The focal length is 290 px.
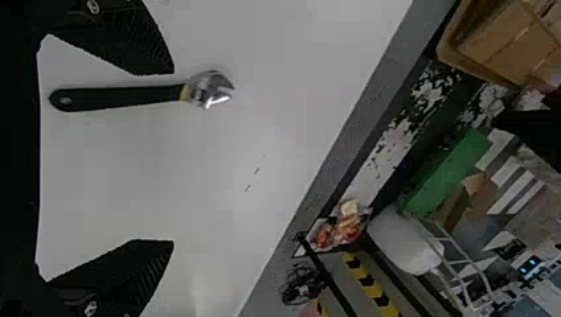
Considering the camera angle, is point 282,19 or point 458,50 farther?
point 458,50

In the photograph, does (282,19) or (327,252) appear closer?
(282,19)

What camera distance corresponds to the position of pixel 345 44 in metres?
0.422

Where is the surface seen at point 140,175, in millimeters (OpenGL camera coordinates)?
(-191, -24, -392)

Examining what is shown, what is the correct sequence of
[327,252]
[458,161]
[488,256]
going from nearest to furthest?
1. [458,161]
2. [327,252]
3. [488,256]

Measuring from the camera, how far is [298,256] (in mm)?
2320

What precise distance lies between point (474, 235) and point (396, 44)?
4.770m

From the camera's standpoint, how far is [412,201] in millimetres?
2259

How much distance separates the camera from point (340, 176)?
1.930m

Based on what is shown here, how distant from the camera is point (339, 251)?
2.590m

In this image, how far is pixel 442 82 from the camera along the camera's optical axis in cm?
185.7

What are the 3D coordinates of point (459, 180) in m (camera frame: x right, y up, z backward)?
(1.541, -0.199, -2.453)

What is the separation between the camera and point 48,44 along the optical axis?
0.880ft

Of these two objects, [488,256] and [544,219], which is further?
[488,256]

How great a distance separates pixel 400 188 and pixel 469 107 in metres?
0.816

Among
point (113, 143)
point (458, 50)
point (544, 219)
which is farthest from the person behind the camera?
point (544, 219)

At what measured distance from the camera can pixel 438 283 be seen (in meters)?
2.606

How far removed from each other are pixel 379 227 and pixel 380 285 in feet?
1.697

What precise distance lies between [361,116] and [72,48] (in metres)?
1.563

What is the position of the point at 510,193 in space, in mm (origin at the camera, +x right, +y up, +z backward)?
(3386, -537, -4196)

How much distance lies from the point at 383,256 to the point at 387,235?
374 millimetres

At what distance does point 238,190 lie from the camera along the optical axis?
19.57 inches

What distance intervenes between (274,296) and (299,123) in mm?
2460
